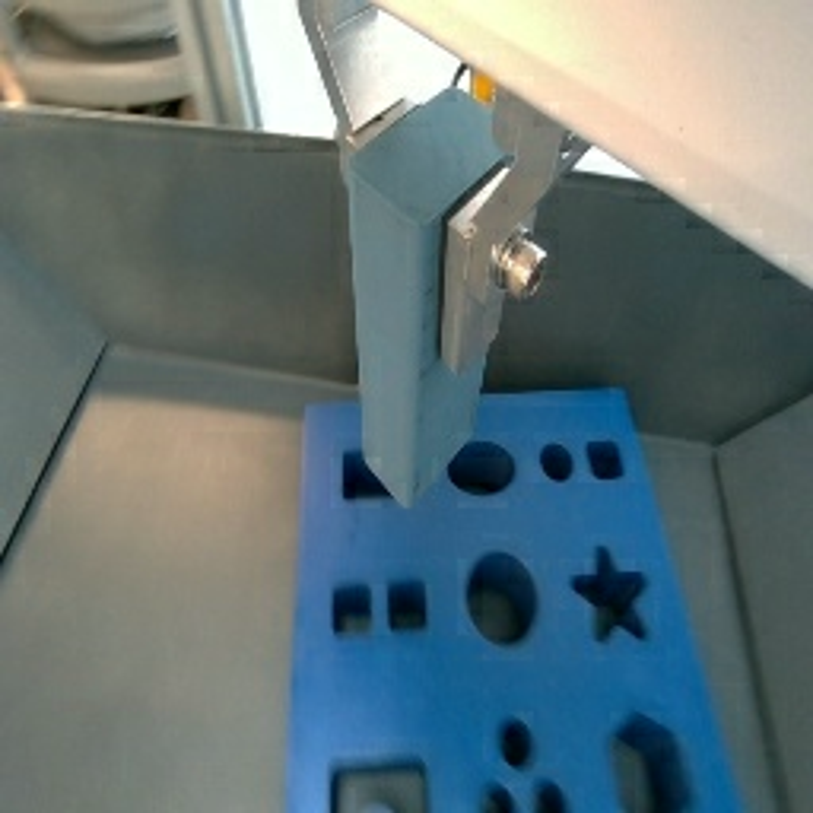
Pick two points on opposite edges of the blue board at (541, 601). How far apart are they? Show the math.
Actual span ~ 22.4 cm
Edges: (300, 601), (681, 601)
Apparent span = 681 - 300 = 381 px
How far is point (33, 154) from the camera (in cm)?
34.4
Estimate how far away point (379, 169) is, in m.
0.12
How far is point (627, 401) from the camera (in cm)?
38.5
